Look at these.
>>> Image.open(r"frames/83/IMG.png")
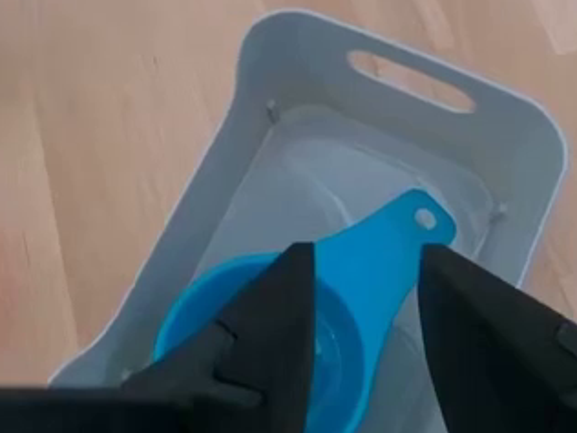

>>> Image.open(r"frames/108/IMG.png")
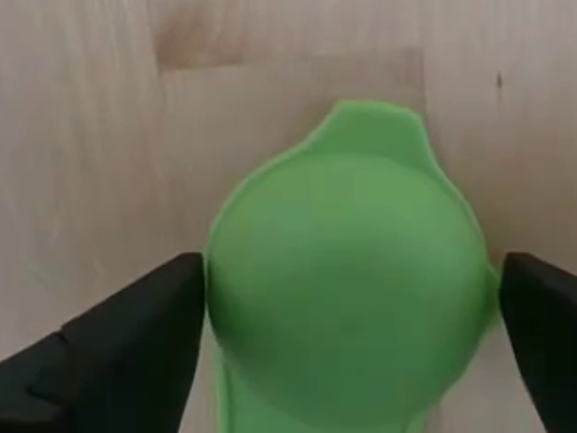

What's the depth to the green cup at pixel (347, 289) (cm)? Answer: 9.7
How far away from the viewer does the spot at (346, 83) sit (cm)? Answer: 10.4
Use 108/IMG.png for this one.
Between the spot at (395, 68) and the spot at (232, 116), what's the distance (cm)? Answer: 3.0
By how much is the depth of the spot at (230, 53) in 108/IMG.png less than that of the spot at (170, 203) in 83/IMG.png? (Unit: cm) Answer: 21.1
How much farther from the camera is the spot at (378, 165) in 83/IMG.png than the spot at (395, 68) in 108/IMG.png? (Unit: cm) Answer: 20.3
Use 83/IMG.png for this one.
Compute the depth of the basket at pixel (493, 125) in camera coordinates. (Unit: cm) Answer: 24.9
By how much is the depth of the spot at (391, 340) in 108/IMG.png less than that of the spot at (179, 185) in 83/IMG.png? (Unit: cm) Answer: 21.7
